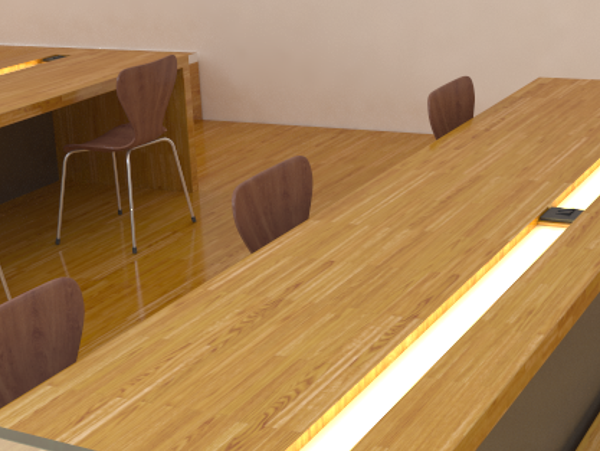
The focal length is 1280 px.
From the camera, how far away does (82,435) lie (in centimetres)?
206

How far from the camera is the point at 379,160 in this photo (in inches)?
236

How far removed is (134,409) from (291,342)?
35 cm

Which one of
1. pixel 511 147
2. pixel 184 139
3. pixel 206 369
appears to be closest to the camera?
pixel 206 369

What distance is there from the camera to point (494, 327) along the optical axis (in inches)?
93.0

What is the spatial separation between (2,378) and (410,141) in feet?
13.6

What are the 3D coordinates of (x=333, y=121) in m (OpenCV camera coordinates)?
(0.17, -0.55, 6.70)

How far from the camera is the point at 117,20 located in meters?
7.17

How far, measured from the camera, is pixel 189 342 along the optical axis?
2.40m

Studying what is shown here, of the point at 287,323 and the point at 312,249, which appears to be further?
the point at 312,249

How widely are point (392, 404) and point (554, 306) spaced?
48 centimetres

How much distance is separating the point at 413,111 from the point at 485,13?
650 millimetres

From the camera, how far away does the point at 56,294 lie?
8.20 feet

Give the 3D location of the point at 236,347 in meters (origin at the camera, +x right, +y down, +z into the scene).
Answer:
(-0.11, 0.22, 2.36)

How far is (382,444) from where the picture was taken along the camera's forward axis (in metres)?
1.96

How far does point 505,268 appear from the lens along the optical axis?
273 centimetres

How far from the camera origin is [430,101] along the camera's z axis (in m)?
3.96

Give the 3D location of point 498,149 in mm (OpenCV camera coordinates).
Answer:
(571, -219, 3635)

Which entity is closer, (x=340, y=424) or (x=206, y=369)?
(x=340, y=424)

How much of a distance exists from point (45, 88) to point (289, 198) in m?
1.94

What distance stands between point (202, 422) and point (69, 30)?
18.3 ft

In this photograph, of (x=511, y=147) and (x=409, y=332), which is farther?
(x=511, y=147)

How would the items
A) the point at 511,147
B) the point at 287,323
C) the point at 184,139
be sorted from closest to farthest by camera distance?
the point at 287,323, the point at 511,147, the point at 184,139
